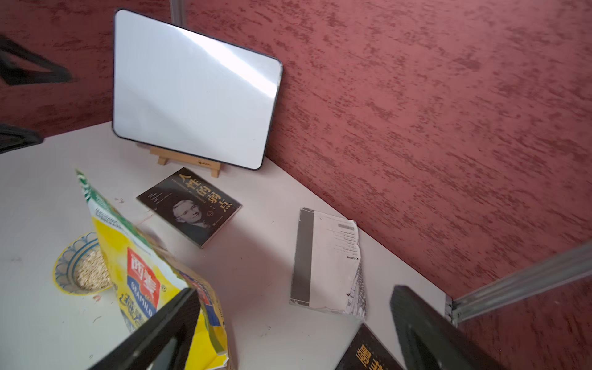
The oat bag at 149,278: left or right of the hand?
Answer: left
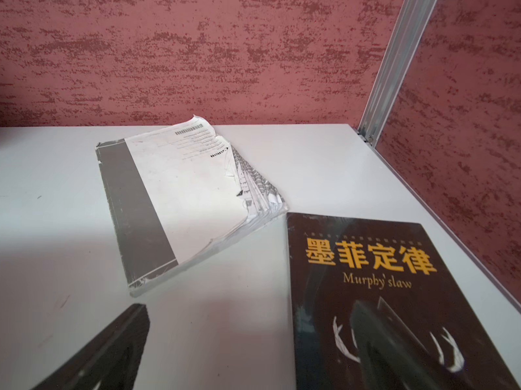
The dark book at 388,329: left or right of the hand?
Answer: right
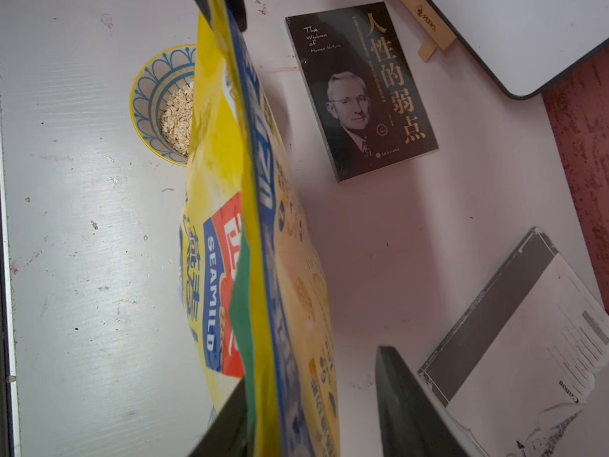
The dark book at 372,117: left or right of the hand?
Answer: right
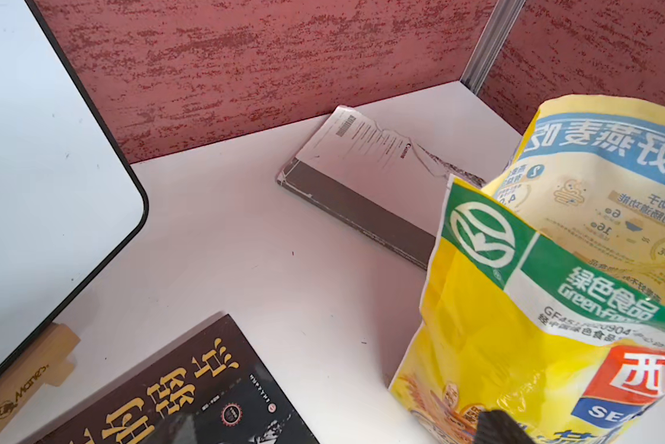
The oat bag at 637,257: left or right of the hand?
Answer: right
